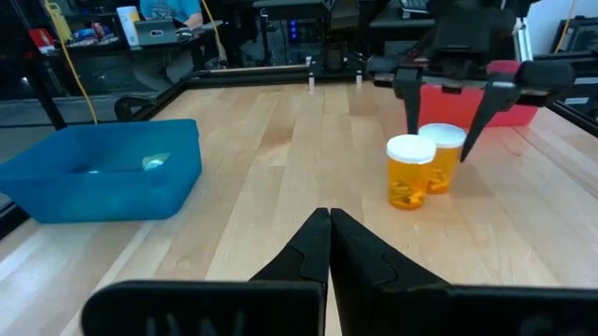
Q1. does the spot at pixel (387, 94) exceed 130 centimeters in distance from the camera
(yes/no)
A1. No

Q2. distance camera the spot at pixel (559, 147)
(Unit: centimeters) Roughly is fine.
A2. I'd estimate 40 centimeters.

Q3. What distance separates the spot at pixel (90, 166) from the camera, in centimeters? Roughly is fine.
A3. Somewhere near 41 centimeters.

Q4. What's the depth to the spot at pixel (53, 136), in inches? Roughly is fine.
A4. Somewhere near 15 inches.

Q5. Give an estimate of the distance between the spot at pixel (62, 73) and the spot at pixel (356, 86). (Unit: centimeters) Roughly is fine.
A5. I get 364 centimeters.

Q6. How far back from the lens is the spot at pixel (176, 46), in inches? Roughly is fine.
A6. It's roughly 79 inches from the lens.

